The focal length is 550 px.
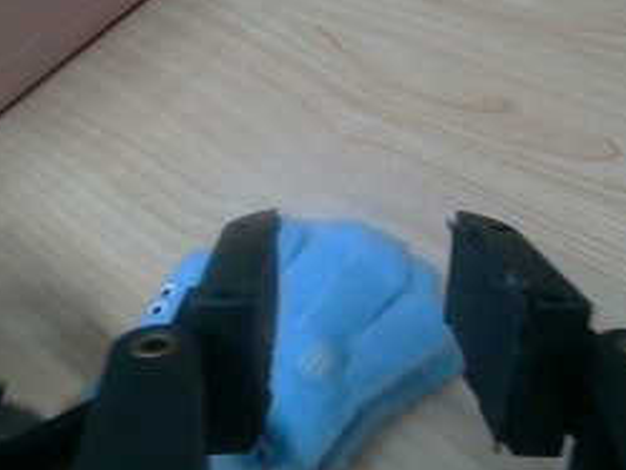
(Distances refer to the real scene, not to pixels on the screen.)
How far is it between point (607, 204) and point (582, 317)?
5.20 inches

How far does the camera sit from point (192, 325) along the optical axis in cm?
7.5

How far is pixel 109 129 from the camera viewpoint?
0.792 ft

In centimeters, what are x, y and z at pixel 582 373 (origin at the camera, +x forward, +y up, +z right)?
(7.0, -1.8, 3.4)

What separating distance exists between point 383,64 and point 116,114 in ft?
0.397

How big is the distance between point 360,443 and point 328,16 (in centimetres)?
19.2

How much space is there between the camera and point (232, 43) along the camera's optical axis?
0.849 feet

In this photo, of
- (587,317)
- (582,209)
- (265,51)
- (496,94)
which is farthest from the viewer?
(265,51)

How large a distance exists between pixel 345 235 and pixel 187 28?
0.156 meters

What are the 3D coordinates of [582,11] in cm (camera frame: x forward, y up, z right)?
(23.4, 9.6, 11.6)

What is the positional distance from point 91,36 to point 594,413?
0.282 m

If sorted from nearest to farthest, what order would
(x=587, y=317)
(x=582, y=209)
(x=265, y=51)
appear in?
(x=587, y=317) → (x=582, y=209) → (x=265, y=51)

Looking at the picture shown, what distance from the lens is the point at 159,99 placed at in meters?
0.247

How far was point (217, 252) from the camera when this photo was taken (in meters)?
0.090

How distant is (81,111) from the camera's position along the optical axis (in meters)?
0.250

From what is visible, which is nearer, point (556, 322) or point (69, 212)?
point (556, 322)

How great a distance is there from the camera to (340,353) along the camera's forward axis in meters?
0.152

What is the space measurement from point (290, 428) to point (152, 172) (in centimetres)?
12.7

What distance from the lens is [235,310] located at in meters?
0.075

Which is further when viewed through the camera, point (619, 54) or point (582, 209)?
point (619, 54)

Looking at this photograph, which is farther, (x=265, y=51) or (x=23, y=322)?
(x=265, y=51)

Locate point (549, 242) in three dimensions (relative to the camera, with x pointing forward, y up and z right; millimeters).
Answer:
(181, -2, 78)

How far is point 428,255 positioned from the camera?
0.608ft
